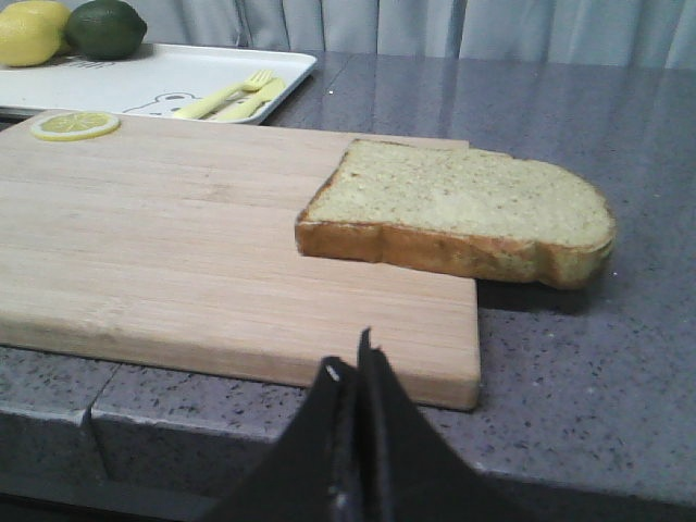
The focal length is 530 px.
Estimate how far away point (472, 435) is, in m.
0.183
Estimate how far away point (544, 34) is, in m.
0.679
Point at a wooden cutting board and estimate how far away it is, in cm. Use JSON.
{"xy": [148, 252], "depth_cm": 24.9}
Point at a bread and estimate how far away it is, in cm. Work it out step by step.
Position in the image: (470, 212)
Opposite edges: (318, 192), (614, 232)
Apparent span = sqrt((614 - 318)^2 + (232 - 192)^2) = 299 px
Actual span ≈ 13.8 cm
Depth = focal length * actual span / apparent span = 530 * 13.8 / 299 = 24.5 cm
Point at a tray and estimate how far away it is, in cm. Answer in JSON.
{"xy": [165, 76], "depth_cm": 57.8}
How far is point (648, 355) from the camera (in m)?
0.220
